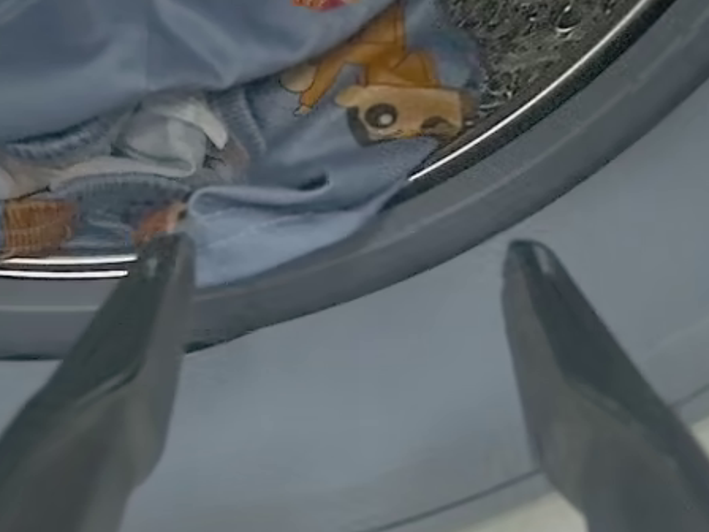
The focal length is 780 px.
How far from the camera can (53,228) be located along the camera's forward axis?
0.714 feet

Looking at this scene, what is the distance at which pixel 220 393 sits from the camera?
7.65 inches

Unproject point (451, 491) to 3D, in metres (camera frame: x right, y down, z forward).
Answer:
(0.019, 0.044, 0.159)

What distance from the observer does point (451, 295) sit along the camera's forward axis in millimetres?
189

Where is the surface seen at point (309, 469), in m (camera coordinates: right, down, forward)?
(-0.010, 0.043, 0.172)

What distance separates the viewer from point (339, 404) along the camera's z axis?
0.182 metres

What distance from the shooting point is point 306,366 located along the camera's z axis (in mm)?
192

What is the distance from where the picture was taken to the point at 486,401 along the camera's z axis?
0.549 ft

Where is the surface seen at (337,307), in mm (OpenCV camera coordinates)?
(-4, 11, 201)

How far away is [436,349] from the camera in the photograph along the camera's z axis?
0.181m

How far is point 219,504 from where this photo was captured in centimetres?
17.4

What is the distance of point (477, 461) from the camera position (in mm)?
160
